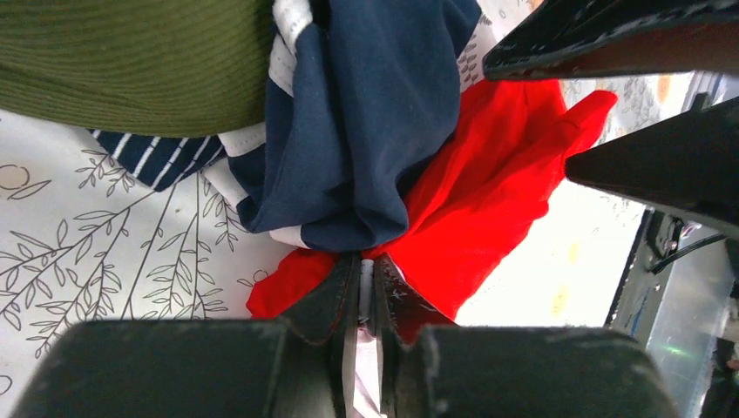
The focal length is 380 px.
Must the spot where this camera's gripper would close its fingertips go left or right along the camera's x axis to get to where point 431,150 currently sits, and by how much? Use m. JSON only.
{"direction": "right", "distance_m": 0.026}

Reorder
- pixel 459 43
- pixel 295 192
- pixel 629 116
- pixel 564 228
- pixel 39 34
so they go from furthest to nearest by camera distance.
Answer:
pixel 629 116 → pixel 564 228 → pixel 459 43 → pixel 295 192 → pixel 39 34

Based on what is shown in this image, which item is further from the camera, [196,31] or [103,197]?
[103,197]

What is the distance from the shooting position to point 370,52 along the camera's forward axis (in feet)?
0.323

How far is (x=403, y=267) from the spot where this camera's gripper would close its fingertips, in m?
0.019

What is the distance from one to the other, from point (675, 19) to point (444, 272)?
12.0 centimetres

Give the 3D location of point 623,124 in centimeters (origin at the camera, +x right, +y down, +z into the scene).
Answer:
(22.9, -8.0, 33.7)

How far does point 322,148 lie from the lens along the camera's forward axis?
104 millimetres

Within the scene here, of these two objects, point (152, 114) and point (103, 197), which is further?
point (103, 197)

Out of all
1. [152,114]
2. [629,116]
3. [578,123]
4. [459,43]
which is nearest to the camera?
[152,114]

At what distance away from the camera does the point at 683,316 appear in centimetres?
53.3

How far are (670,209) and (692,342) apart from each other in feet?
1.985

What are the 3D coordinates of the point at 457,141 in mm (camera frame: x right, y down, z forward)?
(38, -31, 164)

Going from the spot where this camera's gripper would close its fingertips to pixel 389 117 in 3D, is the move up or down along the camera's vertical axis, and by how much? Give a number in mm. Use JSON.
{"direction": "up", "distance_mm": 47}

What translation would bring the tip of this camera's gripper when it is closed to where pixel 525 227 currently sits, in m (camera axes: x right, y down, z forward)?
(0.084, -0.011, 0.048)

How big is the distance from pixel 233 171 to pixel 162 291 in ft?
0.163

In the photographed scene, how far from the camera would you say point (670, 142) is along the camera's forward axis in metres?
0.163

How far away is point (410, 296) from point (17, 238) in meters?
0.114

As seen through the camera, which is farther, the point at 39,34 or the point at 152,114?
the point at 152,114

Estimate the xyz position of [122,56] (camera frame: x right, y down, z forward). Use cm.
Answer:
(-5.2, -3.3, 7.8)

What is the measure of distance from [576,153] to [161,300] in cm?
20.4

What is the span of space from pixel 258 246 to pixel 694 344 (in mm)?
739

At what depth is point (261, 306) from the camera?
14.8cm

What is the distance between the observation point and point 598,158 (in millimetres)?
184

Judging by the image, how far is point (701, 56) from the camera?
8.4cm

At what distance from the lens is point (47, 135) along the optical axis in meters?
0.108

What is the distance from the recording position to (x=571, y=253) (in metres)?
0.312
